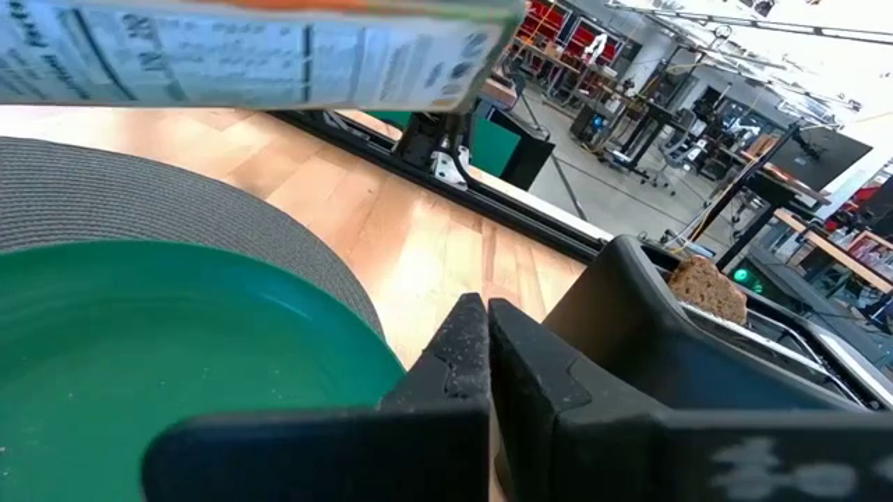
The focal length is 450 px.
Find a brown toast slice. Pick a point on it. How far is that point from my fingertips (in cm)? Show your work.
Where the fingertips would meet: at (488, 325), depth ≈ 10.9 cm
Brown toast slice: at (705, 285), depth ≈ 29.5 cm
Forward = object depth - fingertip depth = 29.5 - 10.9 = 18.6 cm
Right of the fingertips ≈ 16.0 cm
Down from the fingertips ≈ 0.6 cm
Straight-line distance = √(forward² + right² + down²) = √(18.6² + 16.0² + 0.6²) = 24.5 cm
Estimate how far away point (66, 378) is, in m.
0.215
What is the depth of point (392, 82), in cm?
16.2
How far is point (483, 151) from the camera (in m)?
1.871
